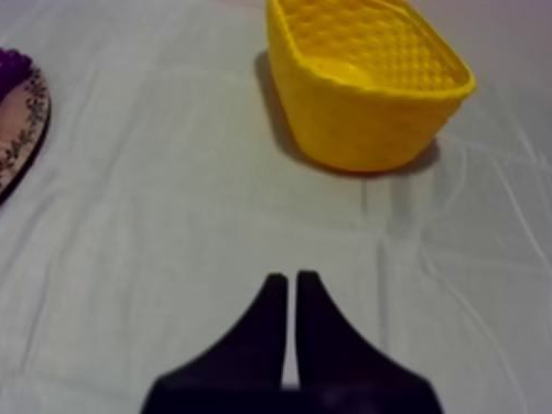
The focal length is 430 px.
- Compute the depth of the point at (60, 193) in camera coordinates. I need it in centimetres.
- roughly 31.5 centimetres
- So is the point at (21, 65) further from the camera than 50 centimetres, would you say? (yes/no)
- no
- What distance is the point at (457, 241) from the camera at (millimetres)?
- roughly 363 millimetres
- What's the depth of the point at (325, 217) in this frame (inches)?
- roughly 13.9 inches
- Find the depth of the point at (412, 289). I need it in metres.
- roughly 0.321 metres
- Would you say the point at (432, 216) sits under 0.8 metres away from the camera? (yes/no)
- yes
